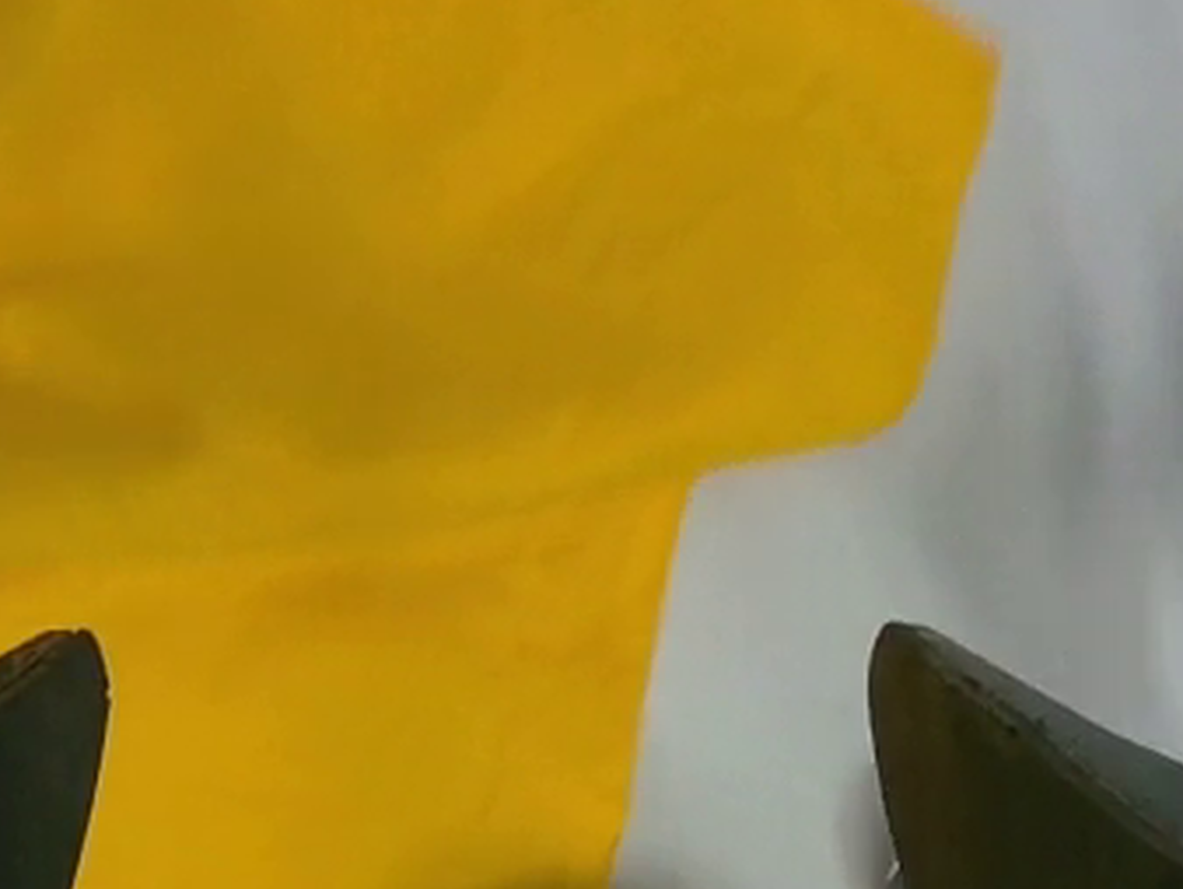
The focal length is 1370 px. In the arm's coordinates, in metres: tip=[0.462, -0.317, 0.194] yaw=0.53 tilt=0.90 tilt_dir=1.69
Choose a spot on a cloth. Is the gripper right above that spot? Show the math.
Cloth: pixel (131, 141)
Where the gripper would land: (154, 526)
Offset right in the picture ≈ -0.004 m
Offset up in the picture ≈ 0.082 m
Picture right, in the arm's axes = (cos(yaw), sin(yaw)) = (cos(0.53), sin(0.53)) = (0.863, 0.506)
Picture up, in the arm's axes = (-sin(yaw), cos(yaw)) = (-0.506, 0.863)
Move = offset right × picture right + offset up × picture up = -0.004 × (0.863, 0.506) + 0.082 × (-0.506, 0.863) = (-0.045, 0.069) m
New position = tip + move = (0.462, -0.317) + (-0.045, 0.069) = (0.417, -0.248) m
Distance to move = √((-0.045)² + 0.069²) = 0.082 m
Lined up (within 0.02 m)? 0.082 ≥ 0.02, so no
